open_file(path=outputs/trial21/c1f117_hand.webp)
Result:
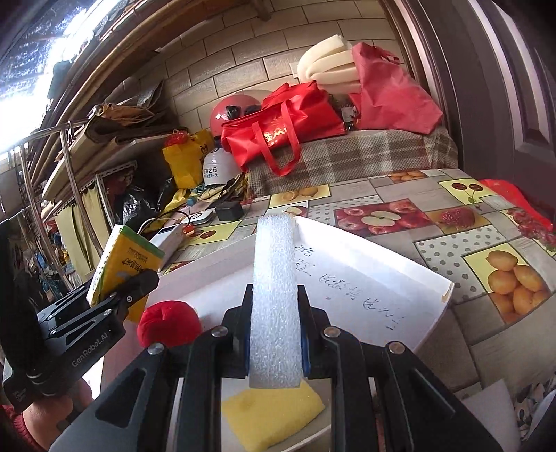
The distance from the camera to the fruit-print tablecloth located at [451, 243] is 0.219 m.
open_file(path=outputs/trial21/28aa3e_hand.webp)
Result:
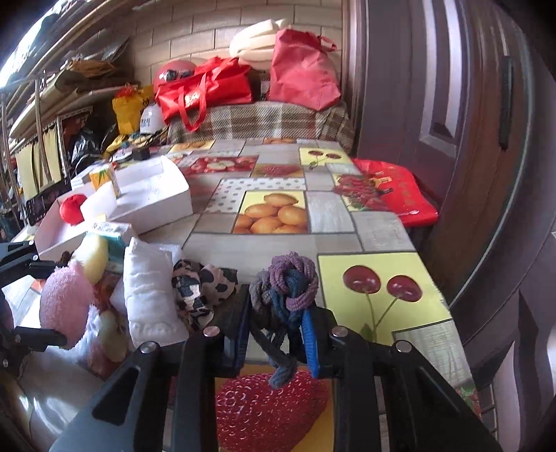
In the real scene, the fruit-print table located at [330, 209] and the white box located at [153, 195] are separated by 0.316 m, point to point.
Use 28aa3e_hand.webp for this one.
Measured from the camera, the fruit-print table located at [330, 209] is 0.303 m away.
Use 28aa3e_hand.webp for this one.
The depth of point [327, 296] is 0.185 m.
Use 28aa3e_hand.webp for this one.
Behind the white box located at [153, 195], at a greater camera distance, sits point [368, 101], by 0.240 m.
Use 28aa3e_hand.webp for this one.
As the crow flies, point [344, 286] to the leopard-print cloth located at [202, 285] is 0.128 m.
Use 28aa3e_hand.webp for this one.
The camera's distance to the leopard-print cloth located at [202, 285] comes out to 0.152 m.
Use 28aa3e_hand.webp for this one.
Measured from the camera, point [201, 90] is 0.621 m away.
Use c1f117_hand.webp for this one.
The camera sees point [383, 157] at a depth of 0.571 m.
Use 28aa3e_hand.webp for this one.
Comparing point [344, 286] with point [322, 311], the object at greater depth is point [344, 286].
